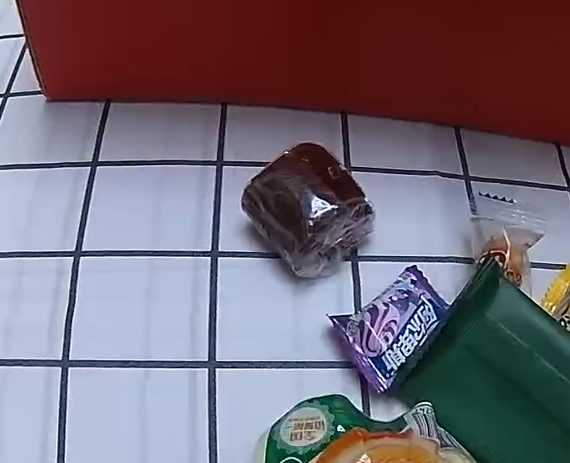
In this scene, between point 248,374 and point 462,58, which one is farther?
point 462,58

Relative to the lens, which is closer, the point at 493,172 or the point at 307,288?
the point at 307,288

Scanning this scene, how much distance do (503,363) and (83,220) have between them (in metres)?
0.148

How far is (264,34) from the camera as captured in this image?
7.95 inches

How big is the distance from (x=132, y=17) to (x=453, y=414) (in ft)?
0.548

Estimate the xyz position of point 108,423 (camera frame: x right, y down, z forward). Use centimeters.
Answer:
(-5.5, 5.5, 17.0)

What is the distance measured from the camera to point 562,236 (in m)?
0.219

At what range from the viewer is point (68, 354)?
180mm

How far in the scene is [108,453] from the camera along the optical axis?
0.166 m

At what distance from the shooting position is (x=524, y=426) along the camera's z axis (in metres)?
0.159

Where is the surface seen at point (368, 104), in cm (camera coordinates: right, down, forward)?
(3.1, -5.1, 23.3)

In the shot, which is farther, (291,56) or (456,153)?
(456,153)

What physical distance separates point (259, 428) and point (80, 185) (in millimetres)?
109

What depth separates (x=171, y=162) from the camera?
220 millimetres

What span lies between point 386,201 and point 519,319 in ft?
0.234

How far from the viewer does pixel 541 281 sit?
208 millimetres

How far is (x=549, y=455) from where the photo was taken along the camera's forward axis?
0.154 m
